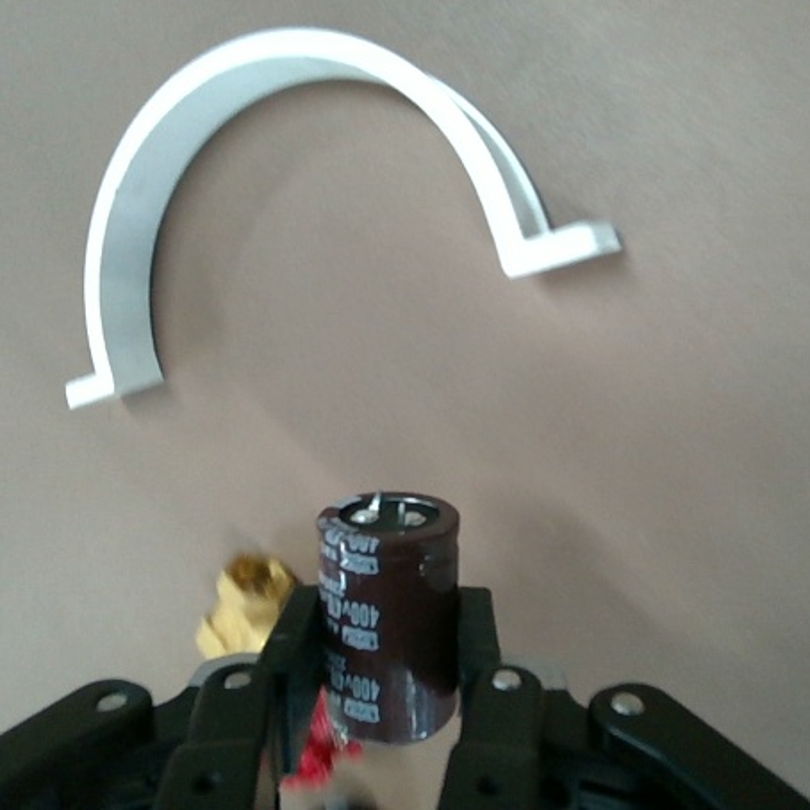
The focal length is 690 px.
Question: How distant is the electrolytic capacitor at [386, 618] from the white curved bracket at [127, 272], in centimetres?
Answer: About 17.6cm.

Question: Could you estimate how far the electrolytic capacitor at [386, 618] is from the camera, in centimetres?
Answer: About 13.3cm.

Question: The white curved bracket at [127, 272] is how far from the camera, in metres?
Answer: About 0.248m.

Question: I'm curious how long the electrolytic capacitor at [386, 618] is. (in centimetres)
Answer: About 5.0cm.

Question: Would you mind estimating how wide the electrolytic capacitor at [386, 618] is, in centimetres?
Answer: About 2.7cm.

